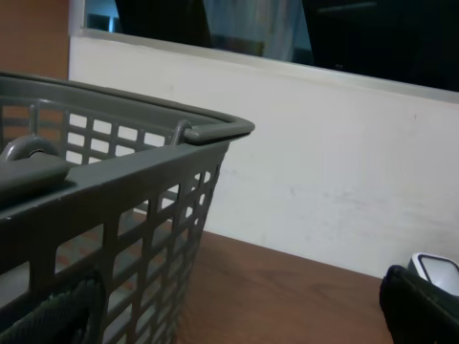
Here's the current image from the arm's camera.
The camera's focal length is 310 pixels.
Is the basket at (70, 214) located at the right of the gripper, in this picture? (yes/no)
no
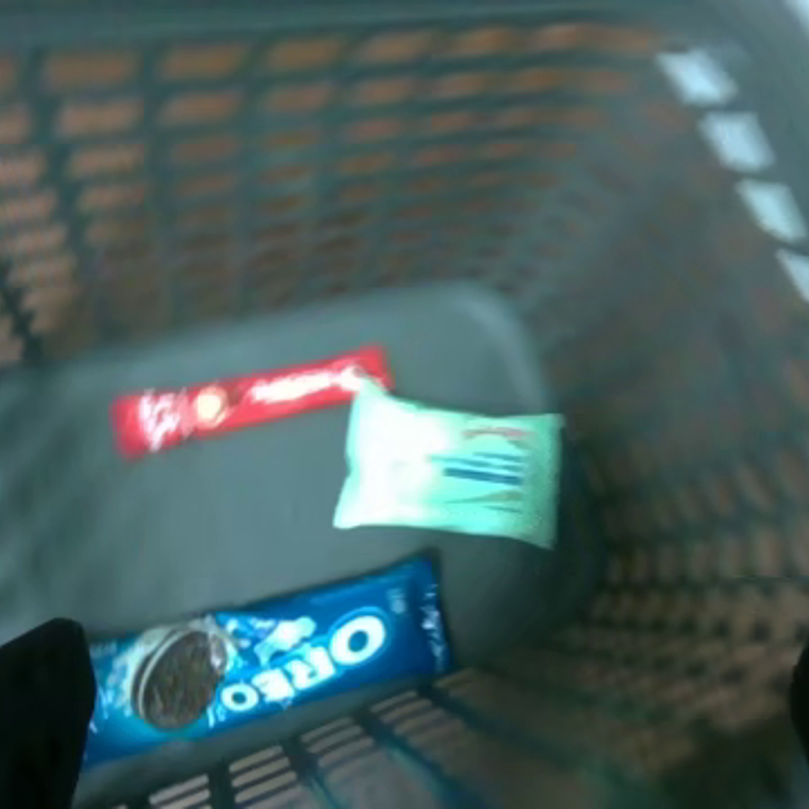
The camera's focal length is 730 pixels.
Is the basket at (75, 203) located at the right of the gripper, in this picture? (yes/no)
no
